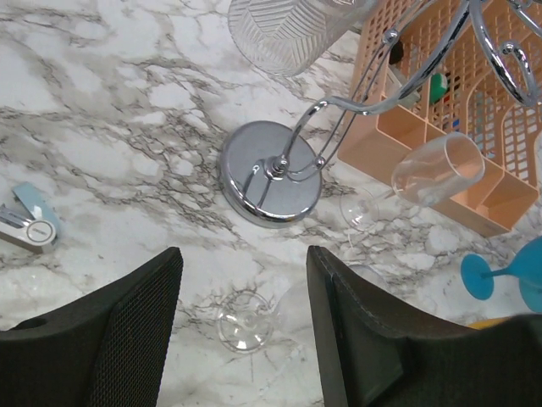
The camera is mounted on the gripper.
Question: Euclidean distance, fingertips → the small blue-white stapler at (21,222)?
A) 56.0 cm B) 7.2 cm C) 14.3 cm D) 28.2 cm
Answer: D)

